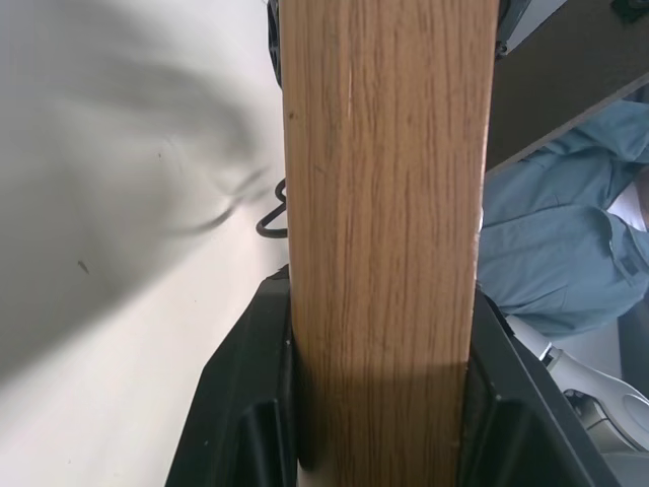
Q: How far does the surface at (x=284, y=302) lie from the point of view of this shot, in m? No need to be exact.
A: Approximately 0.07 m.
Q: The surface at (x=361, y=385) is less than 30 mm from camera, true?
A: no
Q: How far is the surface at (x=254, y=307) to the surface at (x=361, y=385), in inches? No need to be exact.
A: My estimate is 1 in.
